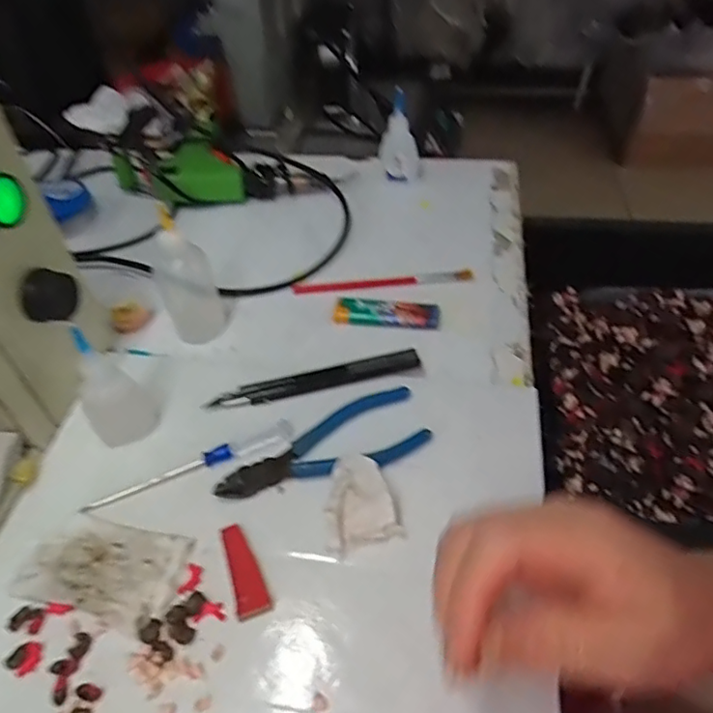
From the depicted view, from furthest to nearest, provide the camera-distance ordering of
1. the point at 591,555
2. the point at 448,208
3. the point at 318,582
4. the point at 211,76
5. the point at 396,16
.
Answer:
the point at 396,16, the point at 211,76, the point at 448,208, the point at 318,582, the point at 591,555

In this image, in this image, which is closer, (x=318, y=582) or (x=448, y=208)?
(x=318, y=582)

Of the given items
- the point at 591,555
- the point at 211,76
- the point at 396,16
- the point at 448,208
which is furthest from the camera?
the point at 396,16

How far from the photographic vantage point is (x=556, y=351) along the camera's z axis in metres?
0.645

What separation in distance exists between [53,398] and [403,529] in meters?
0.233

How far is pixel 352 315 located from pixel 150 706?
273 millimetres

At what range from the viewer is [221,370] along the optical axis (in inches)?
16.15

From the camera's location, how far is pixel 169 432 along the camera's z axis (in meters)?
0.365

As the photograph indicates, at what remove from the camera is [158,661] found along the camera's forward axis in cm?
27.7

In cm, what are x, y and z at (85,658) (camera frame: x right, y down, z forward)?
(-13.1, 14.6, 28.1)

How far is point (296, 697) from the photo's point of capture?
266mm

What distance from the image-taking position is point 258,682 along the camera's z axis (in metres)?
0.271

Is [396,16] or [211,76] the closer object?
[211,76]

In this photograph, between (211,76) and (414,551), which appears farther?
(211,76)

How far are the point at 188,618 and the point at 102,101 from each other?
64.3 cm

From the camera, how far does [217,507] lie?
329 mm

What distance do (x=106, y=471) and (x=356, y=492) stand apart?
0.153 m

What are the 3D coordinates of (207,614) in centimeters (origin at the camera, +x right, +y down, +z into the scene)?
(-7.5, 12.9, 29.1)

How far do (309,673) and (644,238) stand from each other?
23.41 inches

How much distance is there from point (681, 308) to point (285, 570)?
0.556m

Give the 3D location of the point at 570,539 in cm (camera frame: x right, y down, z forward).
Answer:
(7.4, 6.3, 20.0)

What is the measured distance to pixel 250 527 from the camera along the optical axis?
32.2cm

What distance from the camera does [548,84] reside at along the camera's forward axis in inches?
76.13
